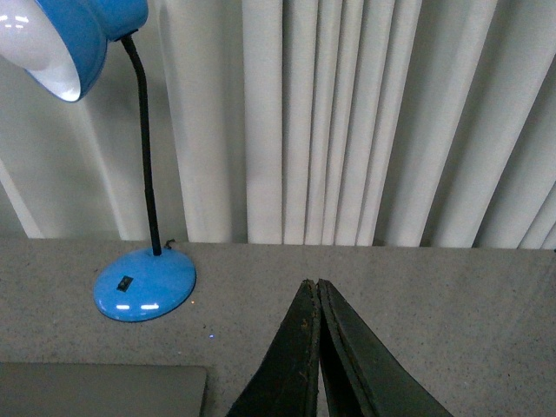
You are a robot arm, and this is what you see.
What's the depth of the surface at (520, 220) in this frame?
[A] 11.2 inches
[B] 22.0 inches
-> B
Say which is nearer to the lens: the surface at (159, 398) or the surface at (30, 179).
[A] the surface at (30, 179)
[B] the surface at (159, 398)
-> B
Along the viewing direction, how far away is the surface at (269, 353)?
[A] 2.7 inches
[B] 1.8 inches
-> A
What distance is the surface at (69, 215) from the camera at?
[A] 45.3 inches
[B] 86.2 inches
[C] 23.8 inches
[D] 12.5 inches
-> C
